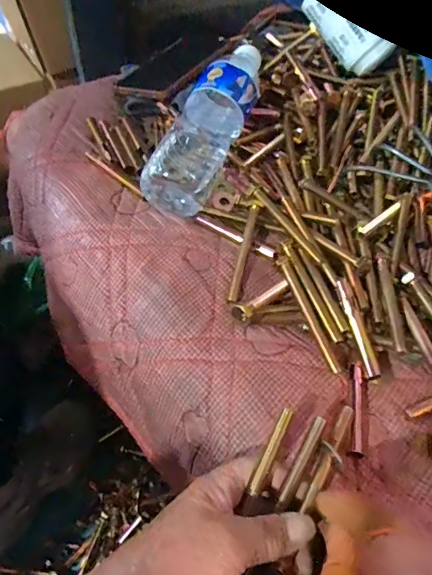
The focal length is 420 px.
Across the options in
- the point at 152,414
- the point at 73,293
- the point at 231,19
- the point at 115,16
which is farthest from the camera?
the point at 231,19

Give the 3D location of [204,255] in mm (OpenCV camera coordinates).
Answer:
(-10, -28, 381)

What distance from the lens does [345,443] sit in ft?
0.928

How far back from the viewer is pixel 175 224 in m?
0.399

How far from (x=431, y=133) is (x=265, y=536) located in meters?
0.416

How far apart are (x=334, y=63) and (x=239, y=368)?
0.381 metres

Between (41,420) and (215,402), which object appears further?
(41,420)

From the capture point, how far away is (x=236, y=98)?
1.369 feet

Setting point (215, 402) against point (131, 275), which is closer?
point (215, 402)

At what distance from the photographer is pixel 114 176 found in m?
0.436

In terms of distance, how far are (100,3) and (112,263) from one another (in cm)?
44.1

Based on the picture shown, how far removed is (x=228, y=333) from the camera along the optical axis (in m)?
0.338

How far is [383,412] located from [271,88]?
1.233ft

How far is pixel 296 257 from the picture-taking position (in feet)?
1.217

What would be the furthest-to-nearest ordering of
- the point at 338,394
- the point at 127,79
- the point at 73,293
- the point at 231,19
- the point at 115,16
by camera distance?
the point at 231,19 > the point at 115,16 > the point at 127,79 > the point at 73,293 > the point at 338,394

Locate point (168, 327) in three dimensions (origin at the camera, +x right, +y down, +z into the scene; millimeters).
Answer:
(-38, 33, 345)

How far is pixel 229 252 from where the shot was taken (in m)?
0.391

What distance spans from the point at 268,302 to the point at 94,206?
0.193 meters

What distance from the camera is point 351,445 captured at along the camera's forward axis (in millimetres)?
281

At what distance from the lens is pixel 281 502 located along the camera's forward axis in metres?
0.254

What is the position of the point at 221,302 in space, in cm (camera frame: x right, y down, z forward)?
(0.5, 1.3, 35.5)

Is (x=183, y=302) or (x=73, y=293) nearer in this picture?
(x=183, y=302)
